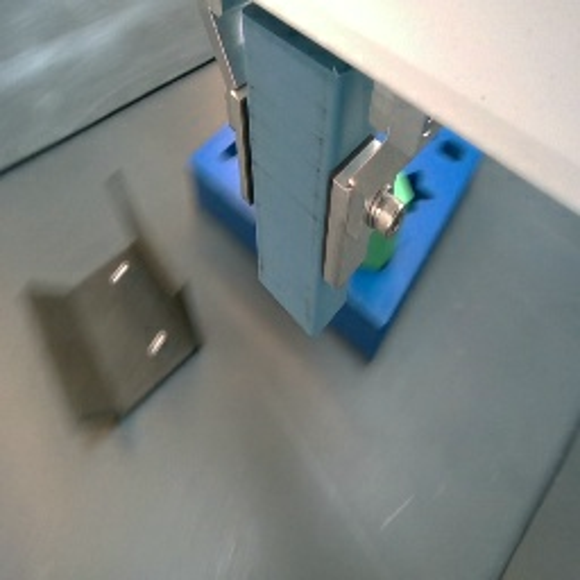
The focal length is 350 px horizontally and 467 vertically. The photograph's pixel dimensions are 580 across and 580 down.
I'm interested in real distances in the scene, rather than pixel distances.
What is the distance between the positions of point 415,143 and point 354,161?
0.024 meters

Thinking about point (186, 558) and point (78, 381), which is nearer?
point (186, 558)

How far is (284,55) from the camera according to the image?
99 millimetres

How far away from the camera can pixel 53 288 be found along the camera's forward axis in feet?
1.071

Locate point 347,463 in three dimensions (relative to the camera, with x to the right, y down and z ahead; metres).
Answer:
(0.052, 0.105, 0.283)

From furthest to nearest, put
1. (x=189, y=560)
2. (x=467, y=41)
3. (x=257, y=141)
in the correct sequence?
(x=189, y=560) > (x=257, y=141) > (x=467, y=41)

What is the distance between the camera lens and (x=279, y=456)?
28.5cm

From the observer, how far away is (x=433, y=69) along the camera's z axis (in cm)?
6.3

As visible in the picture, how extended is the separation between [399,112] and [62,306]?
0.332 meters

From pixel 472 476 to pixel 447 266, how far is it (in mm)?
158

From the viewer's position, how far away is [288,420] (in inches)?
11.72

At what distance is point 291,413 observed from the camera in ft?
0.983

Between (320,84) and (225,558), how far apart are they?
25.2 centimetres

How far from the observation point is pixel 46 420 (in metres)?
0.295

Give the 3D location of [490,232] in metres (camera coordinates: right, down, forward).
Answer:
(0.227, -0.048, 0.385)

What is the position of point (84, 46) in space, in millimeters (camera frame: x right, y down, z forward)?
(-250, -231, 442)

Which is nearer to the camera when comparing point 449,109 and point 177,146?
point 449,109

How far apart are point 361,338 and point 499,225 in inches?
8.20

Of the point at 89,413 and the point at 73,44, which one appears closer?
the point at 89,413

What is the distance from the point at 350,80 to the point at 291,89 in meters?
0.019

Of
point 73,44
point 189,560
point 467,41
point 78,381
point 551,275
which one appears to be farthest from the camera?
point 73,44

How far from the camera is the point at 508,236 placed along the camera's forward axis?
1.256 feet

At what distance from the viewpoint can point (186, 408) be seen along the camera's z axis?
30.1 centimetres
